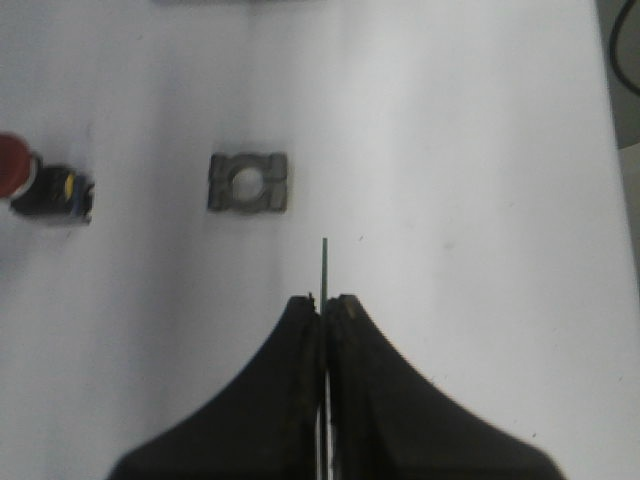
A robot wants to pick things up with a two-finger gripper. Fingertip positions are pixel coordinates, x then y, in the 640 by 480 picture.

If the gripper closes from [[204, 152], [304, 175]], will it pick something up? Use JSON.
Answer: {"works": true}

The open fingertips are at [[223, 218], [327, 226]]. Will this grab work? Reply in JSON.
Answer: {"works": false, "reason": "finger_hits_object"}

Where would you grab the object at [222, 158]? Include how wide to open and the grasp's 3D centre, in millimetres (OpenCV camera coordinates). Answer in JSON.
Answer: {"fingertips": [[246, 229], [251, 142]], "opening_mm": 62, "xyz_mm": [-49, -22, 334]}

